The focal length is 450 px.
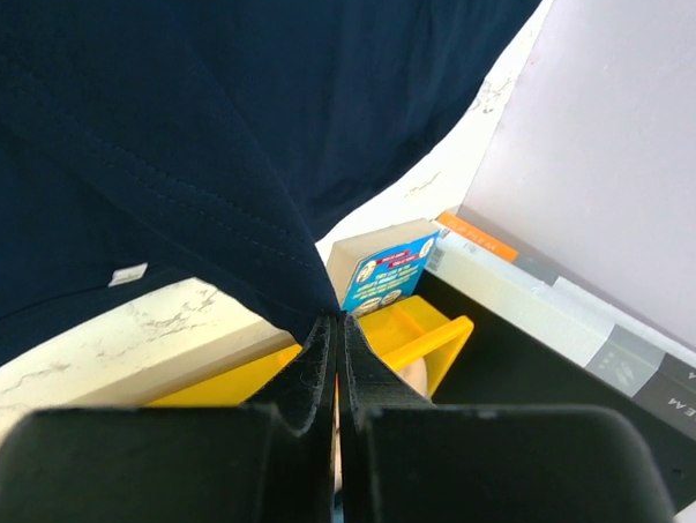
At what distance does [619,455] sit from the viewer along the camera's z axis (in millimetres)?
32

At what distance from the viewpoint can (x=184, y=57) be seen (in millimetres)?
171

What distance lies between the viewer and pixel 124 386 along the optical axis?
272mm

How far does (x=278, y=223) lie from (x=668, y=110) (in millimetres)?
350

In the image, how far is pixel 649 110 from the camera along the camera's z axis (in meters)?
0.36

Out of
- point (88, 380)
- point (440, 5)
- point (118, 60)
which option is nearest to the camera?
point (118, 60)

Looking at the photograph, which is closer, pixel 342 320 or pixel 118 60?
pixel 342 320

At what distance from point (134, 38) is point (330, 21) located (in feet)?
0.34

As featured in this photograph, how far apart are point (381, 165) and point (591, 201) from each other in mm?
215

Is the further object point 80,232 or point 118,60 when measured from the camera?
point 80,232

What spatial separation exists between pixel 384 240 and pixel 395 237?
0.59 inches

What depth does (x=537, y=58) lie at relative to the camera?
408 mm

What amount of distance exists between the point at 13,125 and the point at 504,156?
404 mm

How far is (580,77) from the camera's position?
391mm

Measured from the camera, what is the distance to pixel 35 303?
0.647 ft

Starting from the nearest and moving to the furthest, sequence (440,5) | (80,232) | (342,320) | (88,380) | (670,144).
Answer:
(342,320) → (80,232) → (88,380) → (440,5) → (670,144)

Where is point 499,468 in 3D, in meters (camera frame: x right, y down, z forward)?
(0.011, 0.015, 0.032)

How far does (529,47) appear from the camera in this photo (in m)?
0.40

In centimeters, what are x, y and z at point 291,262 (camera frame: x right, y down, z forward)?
(-2.1, 0.0, 16.9)

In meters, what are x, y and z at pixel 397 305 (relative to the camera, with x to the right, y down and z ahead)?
(0.046, 0.040, 0.416)

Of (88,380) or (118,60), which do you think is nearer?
(118,60)

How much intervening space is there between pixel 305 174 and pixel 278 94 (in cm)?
5.5

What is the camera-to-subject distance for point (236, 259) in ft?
0.59
